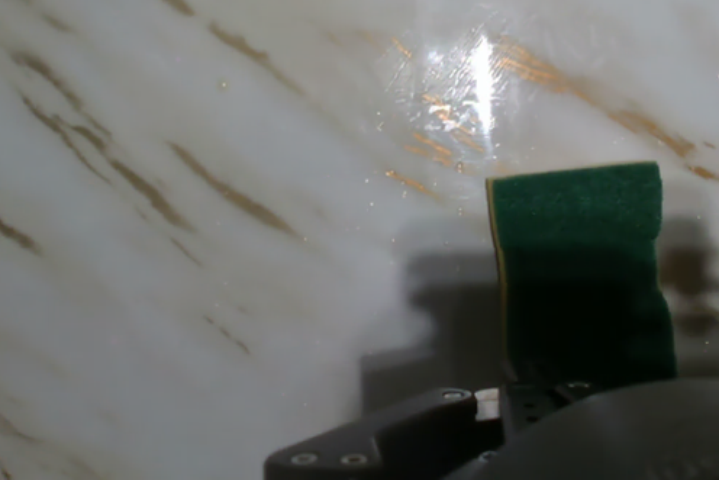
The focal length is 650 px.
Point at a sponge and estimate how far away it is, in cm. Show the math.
Position in the image: (576, 218)
Endpoints: (502, 288), (657, 272)
Size in the image = √((657 - 502)² + (288 - 272)²) = 156 px
Physical size ≈ 6.3 cm
Distance from the camera = focal length × physical size / size in the image = 650 × 6.3 / 156 = 26.2 cm
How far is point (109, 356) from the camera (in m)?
0.32
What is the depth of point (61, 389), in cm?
32.5
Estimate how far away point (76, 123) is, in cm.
31.5
